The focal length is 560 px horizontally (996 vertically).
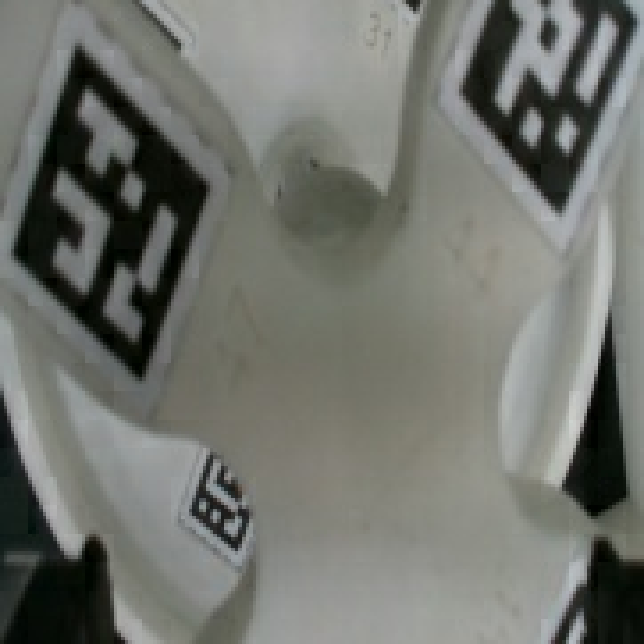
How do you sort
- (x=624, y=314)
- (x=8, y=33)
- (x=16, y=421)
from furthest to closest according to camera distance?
(x=624, y=314) → (x=16, y=421) → (x=8, y=33)

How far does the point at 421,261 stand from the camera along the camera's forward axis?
86mm

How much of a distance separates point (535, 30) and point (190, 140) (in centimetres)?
5.1

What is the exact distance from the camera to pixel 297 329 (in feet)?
0.280

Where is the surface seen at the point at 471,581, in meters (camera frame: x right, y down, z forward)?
(0.025, 0.024, 0.095)

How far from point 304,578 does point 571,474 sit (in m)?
0.166

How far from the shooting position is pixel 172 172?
80 millimetres

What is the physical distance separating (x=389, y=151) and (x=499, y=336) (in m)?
0.105

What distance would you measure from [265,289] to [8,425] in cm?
15.1

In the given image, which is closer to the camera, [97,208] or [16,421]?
[97,208]

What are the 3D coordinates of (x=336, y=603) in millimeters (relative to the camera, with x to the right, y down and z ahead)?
(2, 26, 93)

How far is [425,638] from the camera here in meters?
0.096

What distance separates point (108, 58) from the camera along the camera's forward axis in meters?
0.077

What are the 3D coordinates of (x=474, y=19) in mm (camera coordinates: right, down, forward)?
(22, -25, 81)

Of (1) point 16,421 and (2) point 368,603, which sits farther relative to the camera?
(1) point 16,421

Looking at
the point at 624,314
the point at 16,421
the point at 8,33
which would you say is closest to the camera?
the point at 8,33

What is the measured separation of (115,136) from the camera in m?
0.078

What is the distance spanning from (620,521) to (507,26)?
0.180 metres

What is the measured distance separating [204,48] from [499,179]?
0.386 feet

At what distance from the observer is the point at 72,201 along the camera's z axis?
0.259ft

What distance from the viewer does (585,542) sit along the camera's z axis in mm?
97

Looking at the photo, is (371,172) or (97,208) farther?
(371,172)

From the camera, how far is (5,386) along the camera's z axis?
6.90 inches
